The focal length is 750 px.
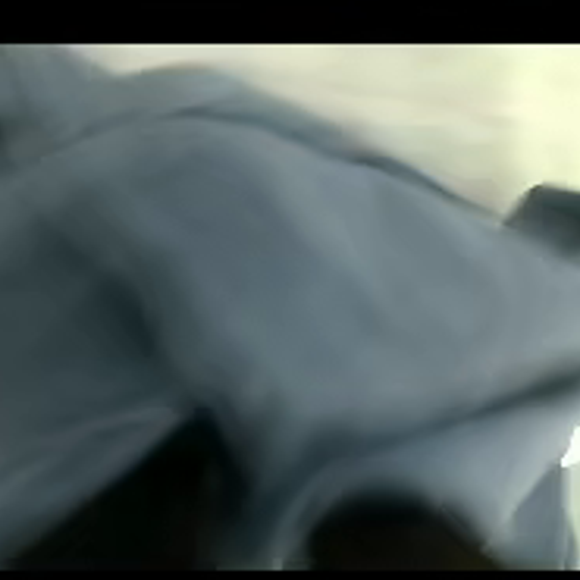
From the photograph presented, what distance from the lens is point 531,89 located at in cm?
49.9

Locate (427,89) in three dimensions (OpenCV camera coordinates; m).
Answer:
(0.078, -0.113, 0.431)

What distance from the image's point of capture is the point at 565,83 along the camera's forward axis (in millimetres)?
526

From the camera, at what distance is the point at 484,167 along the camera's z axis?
18.47 inches

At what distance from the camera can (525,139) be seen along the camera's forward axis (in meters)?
0.50

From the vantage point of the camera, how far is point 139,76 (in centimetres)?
30.0

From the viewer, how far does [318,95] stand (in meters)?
0.38

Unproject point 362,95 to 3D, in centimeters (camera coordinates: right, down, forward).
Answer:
(3.7, -10.1, 39.5)

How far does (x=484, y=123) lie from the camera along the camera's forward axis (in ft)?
1.53

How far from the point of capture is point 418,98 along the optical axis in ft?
1.40

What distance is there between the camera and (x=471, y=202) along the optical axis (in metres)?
0.46

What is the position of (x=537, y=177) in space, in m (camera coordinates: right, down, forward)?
(0.165, -0.075, 0.511)
